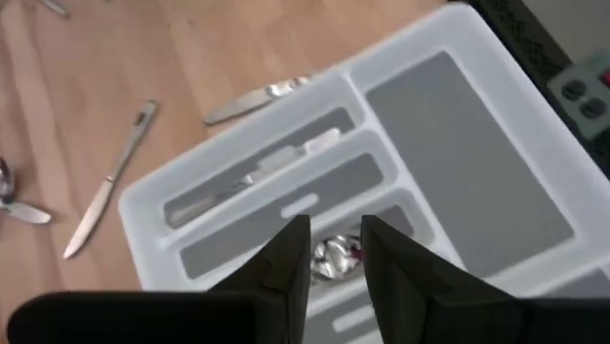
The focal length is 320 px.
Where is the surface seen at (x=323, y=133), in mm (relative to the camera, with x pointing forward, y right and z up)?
(330, 19, 40)

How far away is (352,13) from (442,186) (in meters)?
0.214

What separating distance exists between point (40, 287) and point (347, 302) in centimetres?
36.7

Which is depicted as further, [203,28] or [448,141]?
[203,28]

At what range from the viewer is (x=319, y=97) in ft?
1.021

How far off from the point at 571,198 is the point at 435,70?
0.164 meters

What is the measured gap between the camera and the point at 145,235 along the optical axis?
32.1 centimetres

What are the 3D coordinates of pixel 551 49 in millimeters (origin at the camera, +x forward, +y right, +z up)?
(566, 444, 220)

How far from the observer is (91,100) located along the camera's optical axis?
41.1 centimetres

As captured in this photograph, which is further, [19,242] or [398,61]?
[19,242]

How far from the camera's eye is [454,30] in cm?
29.8

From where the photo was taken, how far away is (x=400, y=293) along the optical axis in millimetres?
72

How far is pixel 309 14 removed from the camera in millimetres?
367

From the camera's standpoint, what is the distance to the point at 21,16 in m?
0.468

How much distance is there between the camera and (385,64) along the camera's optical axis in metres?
0.310

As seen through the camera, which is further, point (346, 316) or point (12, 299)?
point (12, 299)

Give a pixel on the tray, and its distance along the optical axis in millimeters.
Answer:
(461,133), 302 millimeters

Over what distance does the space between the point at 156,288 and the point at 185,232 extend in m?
0.059
